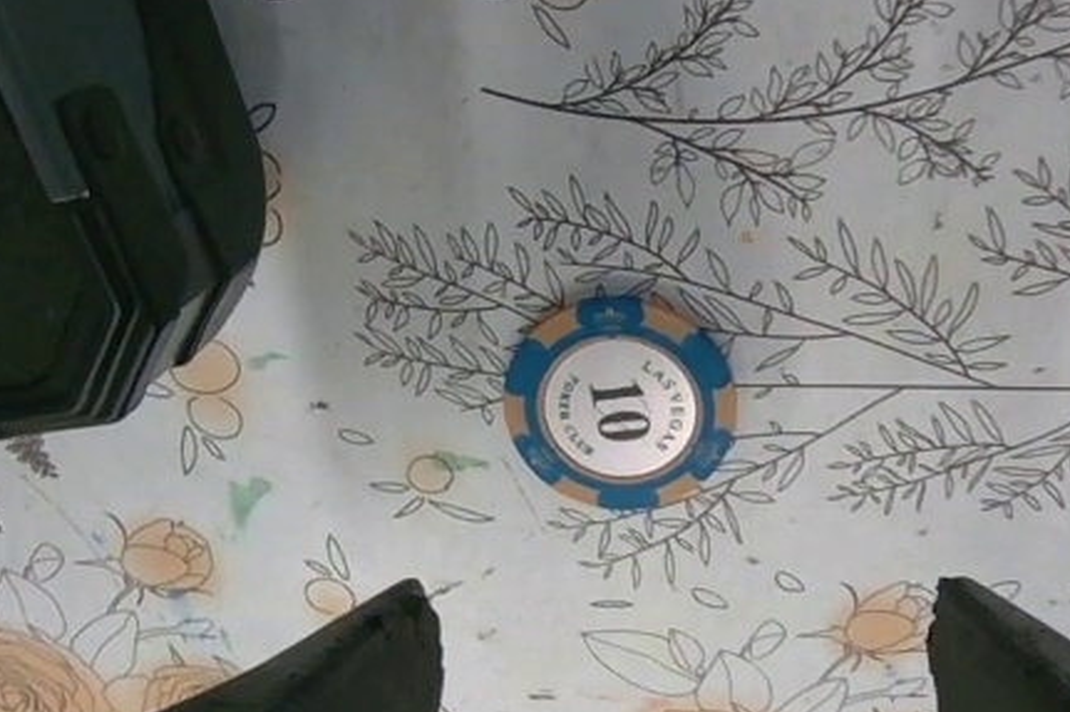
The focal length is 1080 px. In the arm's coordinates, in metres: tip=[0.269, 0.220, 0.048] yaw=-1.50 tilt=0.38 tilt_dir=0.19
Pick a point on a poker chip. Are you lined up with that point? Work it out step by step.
Poker chip: at (616, 375)
Spot straight below the gripper: (699, 459)
Offset right in the picture ≈ -0.014 m
Offset up in the picture ≈ 0.016 m
Picture right, in the arm's axes = (cos(yaw), sin(yaw)) = (cos(-1.50), sin(-1.50)) = (0.071, -0.997)
Picture up, in the arm's axes = (-sin(yaw), cos(yaw)) = (0.997, 0.071)
Move = offset right * picture right + offset up * picture up = -0.014 * (0.071, -0.997) + 0.016 * (0.997, 0.071) = (0.015, 0.015) m
New position = tip + move = (0.269, 0.220) + (0.015, 0.015) = (0.284, 0.235) m
Length of the move = sqrt(0.015^2 + 0.015^2) = 0.021 m
Lined up (within 0.02 m)? 0.021 >= 0.02, so no
